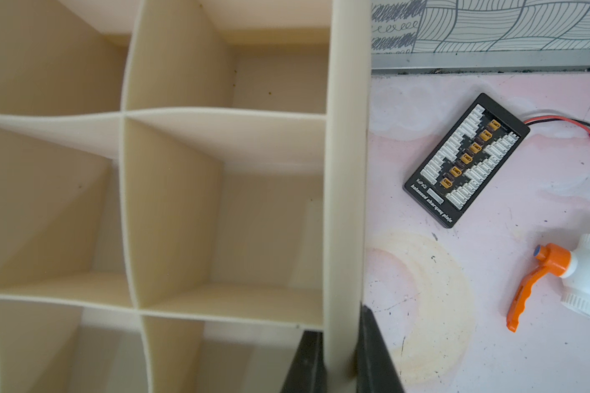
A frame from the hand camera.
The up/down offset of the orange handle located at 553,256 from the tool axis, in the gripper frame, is 11.7 cm down.
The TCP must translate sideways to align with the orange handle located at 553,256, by 22.1 cm to the right.
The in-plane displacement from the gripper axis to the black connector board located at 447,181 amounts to 12.4 cm to the right and 6.7 cm down.
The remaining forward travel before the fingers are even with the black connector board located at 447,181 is 21.7 cm.
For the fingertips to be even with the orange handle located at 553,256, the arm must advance 15.9 cm.
